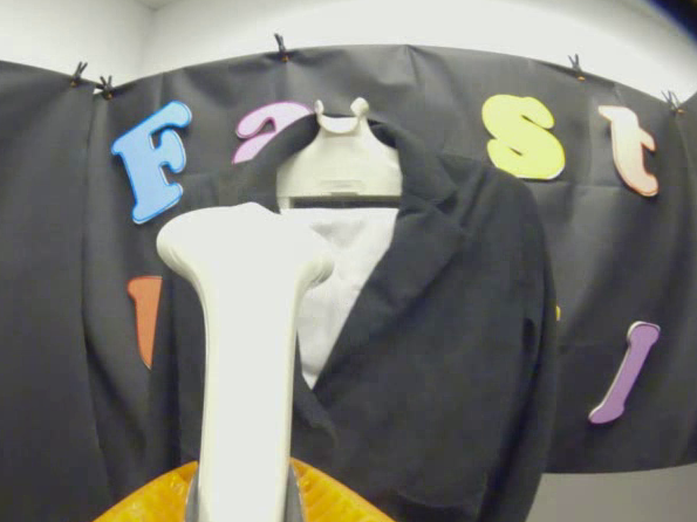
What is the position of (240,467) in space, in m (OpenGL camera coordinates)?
(-0.030, -0.073, -0.096)

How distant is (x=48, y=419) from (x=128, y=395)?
9.47 inches

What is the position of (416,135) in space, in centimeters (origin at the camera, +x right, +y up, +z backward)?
(17.1, 33.2, -81.9)

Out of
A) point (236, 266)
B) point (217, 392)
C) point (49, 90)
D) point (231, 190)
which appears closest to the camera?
point (217, 392)

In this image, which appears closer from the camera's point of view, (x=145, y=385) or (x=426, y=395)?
(x=426, y=395)

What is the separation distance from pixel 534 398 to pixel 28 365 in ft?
3.296

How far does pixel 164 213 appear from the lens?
87.6cm

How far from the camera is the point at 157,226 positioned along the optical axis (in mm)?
875

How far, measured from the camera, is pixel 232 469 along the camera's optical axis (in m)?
0.095

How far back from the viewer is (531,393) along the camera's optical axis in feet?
1.130

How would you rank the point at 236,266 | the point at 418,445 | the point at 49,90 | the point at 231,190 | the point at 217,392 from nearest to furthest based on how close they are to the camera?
1. the point at 217,392
2. the point at 236,266
3. the point at 418,445
4. the point at 231,190
5. the point at 49,90

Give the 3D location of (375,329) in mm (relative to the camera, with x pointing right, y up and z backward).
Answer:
(25, -68, -329)

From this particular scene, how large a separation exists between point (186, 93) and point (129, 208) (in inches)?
17.45

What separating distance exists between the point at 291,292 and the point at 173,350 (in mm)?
327

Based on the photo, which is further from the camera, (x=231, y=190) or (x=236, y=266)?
(x=231, y=190)

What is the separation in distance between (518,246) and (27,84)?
1.231m

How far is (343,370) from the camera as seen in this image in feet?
1.115

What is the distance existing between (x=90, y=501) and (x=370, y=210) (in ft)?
3.841

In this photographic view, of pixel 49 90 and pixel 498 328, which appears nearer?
pixel 498 328

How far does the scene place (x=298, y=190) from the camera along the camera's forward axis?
0.404 metres

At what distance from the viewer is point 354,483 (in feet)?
1.023

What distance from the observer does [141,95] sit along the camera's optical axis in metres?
0.967

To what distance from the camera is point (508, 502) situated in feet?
1.045
